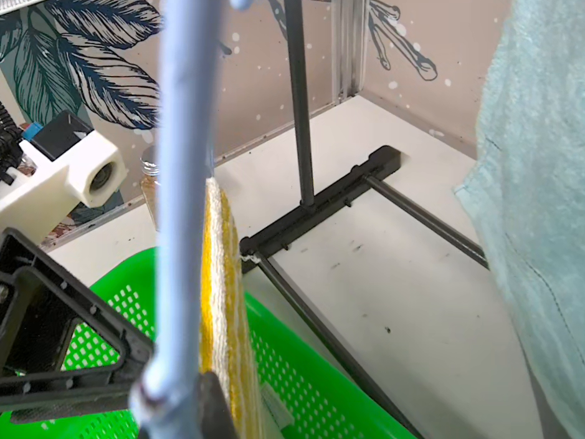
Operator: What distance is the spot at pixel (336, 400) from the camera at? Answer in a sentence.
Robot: The camera is 34.3 cm from the spot at pixel (336, 400).
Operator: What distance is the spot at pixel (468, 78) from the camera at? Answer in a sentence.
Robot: The camera is 63.9 cm from the spot at pixel (468, 78).
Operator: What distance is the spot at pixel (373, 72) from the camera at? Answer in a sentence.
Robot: The camera is 76.9 cm from the spot at pixel (373, 72).
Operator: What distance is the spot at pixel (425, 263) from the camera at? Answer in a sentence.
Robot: The camera is 53.0 cm from the spot at pixel (425, 263).
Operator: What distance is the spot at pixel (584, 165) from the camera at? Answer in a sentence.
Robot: The camera is 25.5 cm from the spot at pixel (584, 165).
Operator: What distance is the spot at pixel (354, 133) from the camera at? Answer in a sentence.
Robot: The camera is 69.3 cm from the spot at pixel (354, 133).
